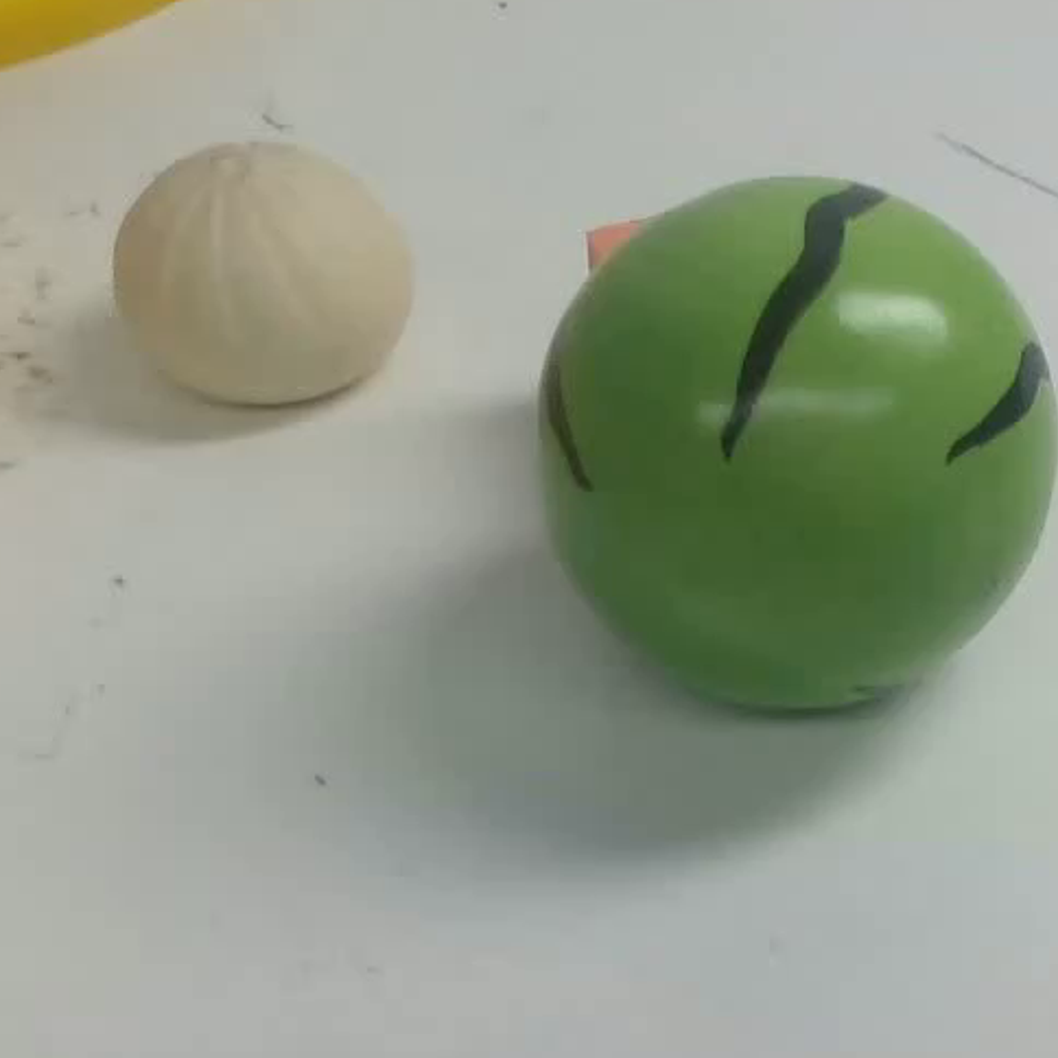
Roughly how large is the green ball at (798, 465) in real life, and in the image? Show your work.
Physical size: about 7.4 cm
Endpoints: (798, 178), (798, 709)
Size in the image = 709 - 178 = 531 px
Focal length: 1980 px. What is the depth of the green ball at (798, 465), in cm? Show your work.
Depth = focal length * physical size / size in the image = 1980 * 7.4 / 531 = 27.6 cm
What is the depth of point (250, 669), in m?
0.316
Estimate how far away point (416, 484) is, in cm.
34.9
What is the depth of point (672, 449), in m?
0.259
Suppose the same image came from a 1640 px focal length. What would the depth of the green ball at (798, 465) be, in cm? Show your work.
Depth = focal length * physical size / size in the image = 1640 * 7.4 / 531 = 22.9 cm
